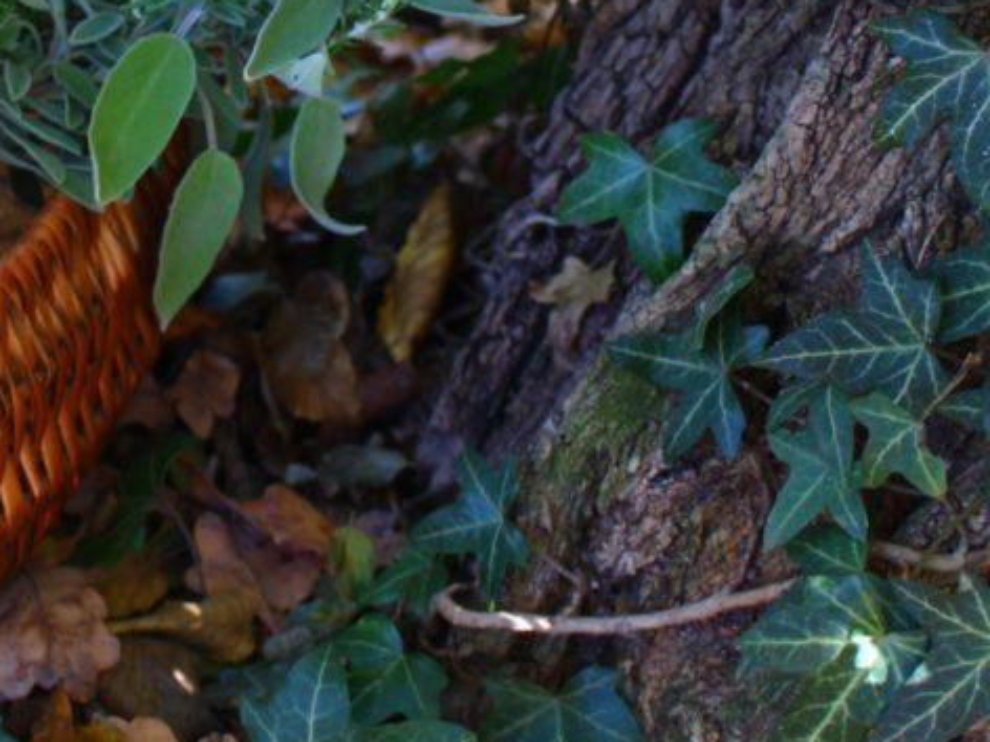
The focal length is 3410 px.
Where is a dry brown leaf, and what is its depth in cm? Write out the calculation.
Position in the image: (418, 275)
Edge pixels: (395, 359), (445, 185)
Span in pixels = sqrt((445 - 395)^2 + (359 - 185)^2) = 181 px
Physical span ≈ 5.9 cm
Depth = focal length * physical span / span in pixels = 3410 * 5.9 / 181 = 111.2 cm
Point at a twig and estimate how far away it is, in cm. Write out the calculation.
Position in the image: (611, 617)
Edge pixels: (443, 617), (795, 583)
Span in pixels = sqrt((795 - 443)^2 + (617 - 583)^2) = 354 px
Physical span ≈ 9.9 cm
Depth = focal length * physical span / span in pixels = 3410 * 9.9 / 354 = 95.4 cm
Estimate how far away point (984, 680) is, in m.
0.869
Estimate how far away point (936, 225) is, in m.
0.910
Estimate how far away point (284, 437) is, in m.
1.104
